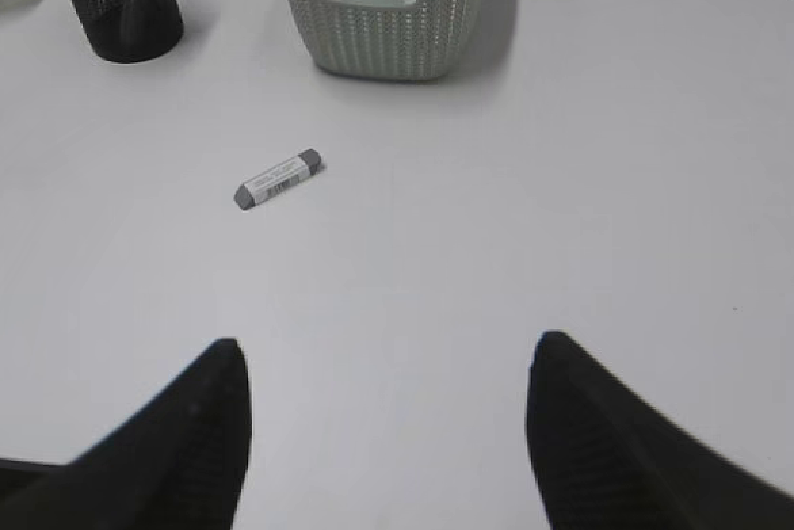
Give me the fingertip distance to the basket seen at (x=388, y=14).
~39.0 cm
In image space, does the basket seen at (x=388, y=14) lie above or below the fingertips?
above
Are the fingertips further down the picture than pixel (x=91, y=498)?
no
